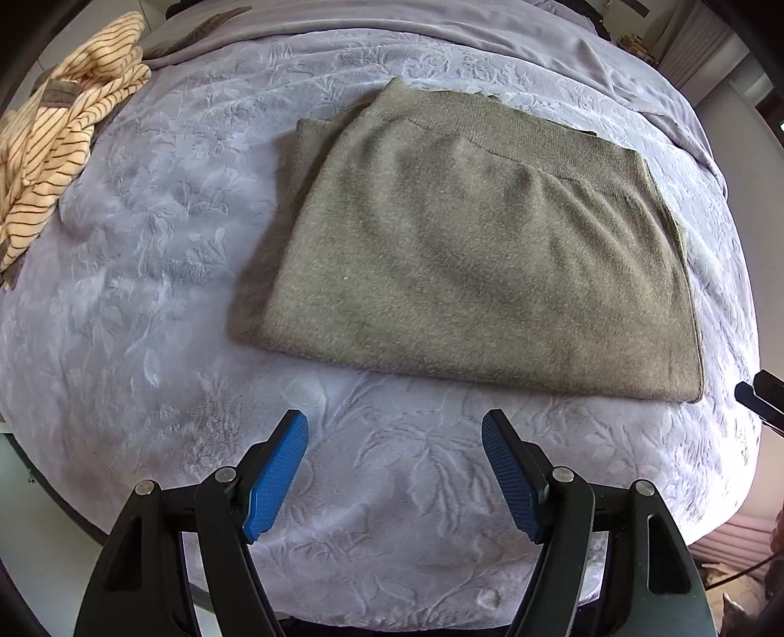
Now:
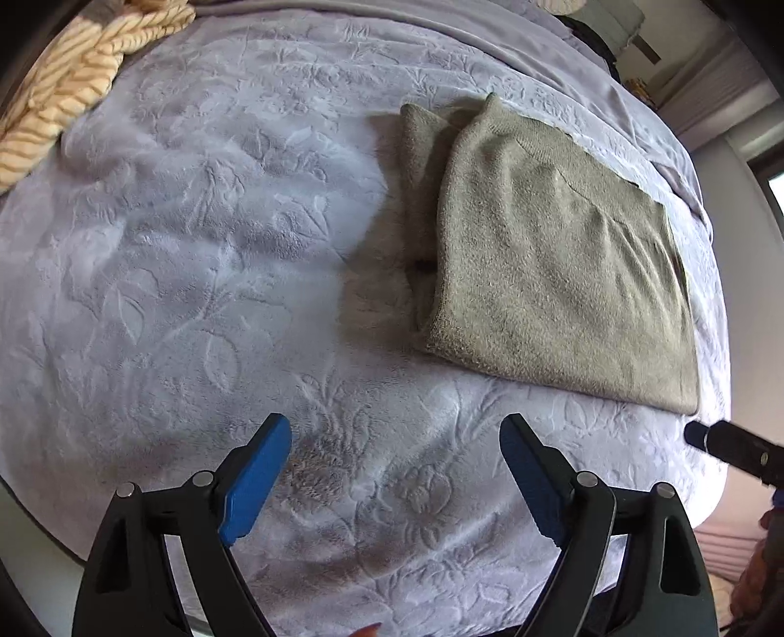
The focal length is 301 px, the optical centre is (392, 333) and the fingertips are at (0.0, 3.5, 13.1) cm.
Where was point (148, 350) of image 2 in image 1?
[115, 361]
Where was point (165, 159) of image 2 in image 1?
[122, 220]
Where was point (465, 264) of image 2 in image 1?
[313, 265]
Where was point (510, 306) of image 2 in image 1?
[368, 297]
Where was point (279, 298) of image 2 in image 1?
[188, 316]
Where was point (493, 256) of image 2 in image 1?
[356, 249]
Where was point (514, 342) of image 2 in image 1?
[365, 333]
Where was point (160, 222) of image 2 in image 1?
[123, 269]
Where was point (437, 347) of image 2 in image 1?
[273, 345]
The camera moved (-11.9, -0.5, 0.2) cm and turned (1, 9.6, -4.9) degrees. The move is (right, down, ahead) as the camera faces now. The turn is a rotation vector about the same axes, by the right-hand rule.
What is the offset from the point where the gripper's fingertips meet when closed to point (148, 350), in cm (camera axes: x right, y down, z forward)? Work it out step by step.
Match in image 1: (115, 361)
Lens distortion: too large to triangulate
Depth by eye ≈ 12.7 cm
Right of the camera ≈ -13.6 cm
Down from the camera ≈ 1.0 cm
From the fingertips = (right, down, depth) − fingertips = (-13.6, 1.0, 12.7) − (0.0, 3.5, 13.1) = (-13.6, -2.5, -0.4) cm
Is that point where the fingertips would close? no
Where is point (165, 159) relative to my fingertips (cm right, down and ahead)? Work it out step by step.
Match in image 1: (122, 220)
Lens distortion: too large to triangulate
Depth by eye ≈ 15.1 cm
Right of the camera ≈ -17.4 cm
Down from the camera ≈ -13.3 cm
From the fingertips = (right, down, depth) − fingertips = (-17.4, -13.3, 15.1) − (0.0, 3.5, 13.1) = (-17.4, -16.8, 2.0) cm
Is that point where the fingertips would close? no
